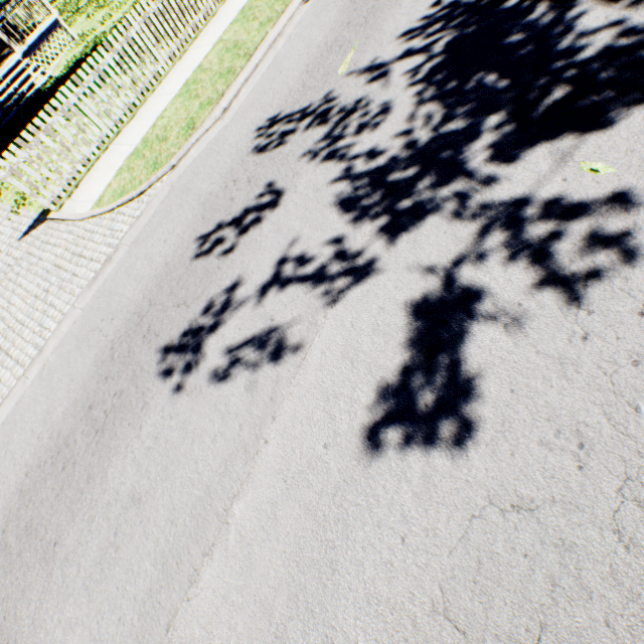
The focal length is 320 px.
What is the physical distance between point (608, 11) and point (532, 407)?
16.2 ft

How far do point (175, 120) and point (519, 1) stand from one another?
6538mm

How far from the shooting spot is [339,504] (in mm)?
2746

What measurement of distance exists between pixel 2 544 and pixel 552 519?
235 inches

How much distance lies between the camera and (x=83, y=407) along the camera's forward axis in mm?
4449

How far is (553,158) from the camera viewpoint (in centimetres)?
335

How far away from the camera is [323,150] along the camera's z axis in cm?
484

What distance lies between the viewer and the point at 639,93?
10.8 feet

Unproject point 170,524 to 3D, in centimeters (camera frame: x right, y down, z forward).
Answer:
(-153, 204, 325)

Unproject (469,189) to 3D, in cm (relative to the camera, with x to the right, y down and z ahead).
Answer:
(164, -147, 358)

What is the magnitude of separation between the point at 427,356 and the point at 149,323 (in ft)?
12.7

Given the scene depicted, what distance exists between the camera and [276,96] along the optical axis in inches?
240

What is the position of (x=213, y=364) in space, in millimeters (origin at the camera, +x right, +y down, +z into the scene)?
(-1310, 518, 3898)

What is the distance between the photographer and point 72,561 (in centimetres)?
349

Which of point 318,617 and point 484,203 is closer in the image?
point 318,617

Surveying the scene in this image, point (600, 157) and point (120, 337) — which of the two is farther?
point (120, 337)

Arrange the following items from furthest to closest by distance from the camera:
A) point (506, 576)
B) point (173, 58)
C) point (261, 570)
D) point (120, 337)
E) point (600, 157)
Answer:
point (173, 58), point (120, 337), point (600, 157), point (261, 570), point (506, 576)

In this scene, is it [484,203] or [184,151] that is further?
[184,151]

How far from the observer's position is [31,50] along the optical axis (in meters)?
14.3

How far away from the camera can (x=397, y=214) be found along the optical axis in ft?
12.5

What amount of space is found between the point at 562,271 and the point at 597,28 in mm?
3394

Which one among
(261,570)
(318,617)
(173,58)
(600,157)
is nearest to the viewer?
(318,617)

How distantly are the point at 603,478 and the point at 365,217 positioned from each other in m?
3.25
